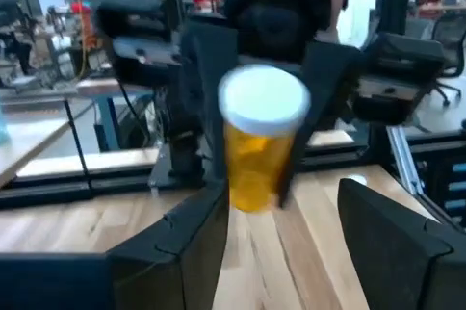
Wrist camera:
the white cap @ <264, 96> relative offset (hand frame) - 0.009 m to the left / 0.034 m up / 0.000 m forward.
